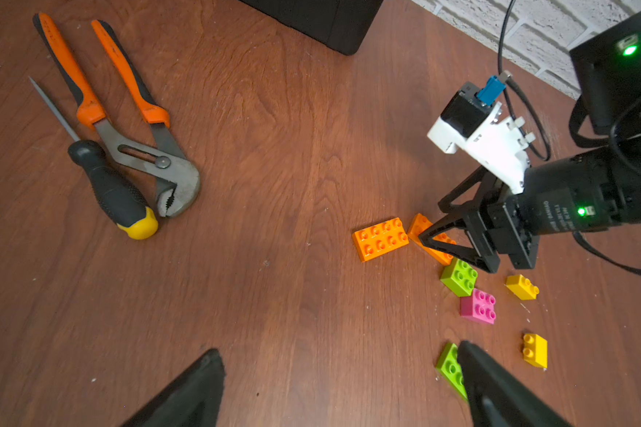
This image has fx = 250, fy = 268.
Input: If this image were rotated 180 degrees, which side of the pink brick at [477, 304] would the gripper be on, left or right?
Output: right
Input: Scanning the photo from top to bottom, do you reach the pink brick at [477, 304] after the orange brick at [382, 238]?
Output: yes
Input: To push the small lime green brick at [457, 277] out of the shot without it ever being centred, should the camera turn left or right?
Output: left
